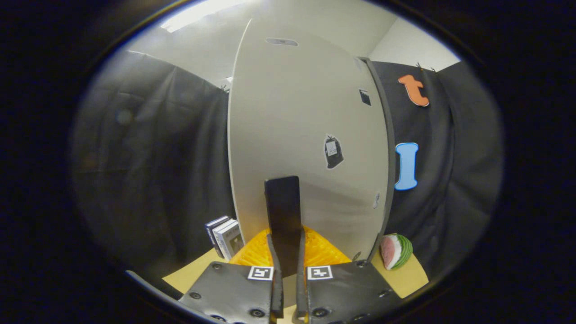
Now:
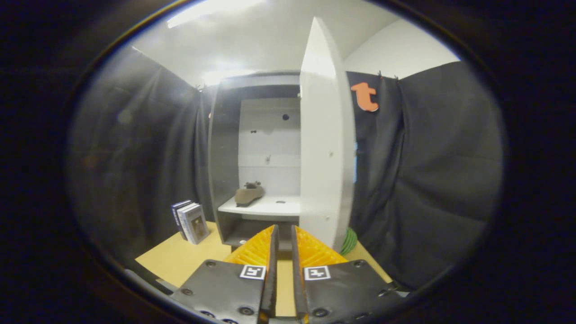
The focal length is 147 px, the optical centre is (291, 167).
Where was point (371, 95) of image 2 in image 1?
[420, 89]
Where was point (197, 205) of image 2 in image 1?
[235, 222]
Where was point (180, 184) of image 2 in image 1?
[214, 197]
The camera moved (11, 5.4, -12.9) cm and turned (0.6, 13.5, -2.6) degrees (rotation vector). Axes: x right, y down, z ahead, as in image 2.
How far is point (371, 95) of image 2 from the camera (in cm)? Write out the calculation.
Match in image 1: (420, 89)
Lens distortion: too large to triangulate
Estimated depth ≈ 79.8 cm
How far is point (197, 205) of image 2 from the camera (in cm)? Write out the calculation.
Match in image 1: (235, 222)
Lens distortion: too large to triangulate
Estimated depth ≈ 68.5 cm
